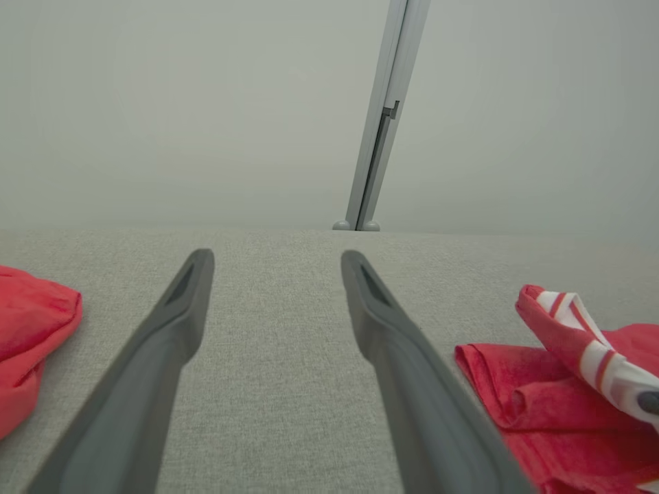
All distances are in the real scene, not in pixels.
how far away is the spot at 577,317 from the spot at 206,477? 23.4 cm
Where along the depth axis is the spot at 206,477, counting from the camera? 16.7 cm
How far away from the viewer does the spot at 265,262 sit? 35.0 cm
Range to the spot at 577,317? 22.2 cm
